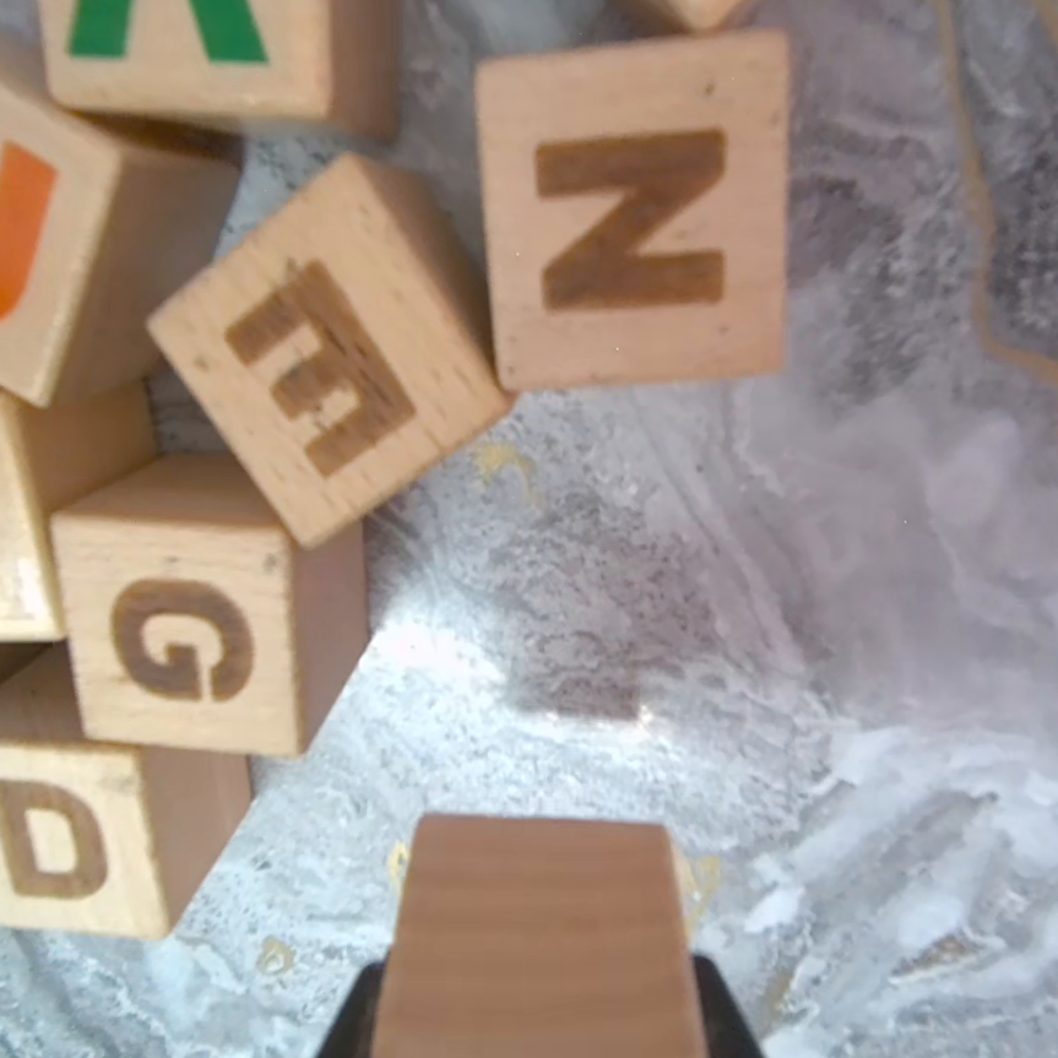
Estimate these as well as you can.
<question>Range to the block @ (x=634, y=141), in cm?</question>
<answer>About 8.1cm.</answer>
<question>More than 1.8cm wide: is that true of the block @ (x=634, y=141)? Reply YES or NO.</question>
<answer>YES</answer>
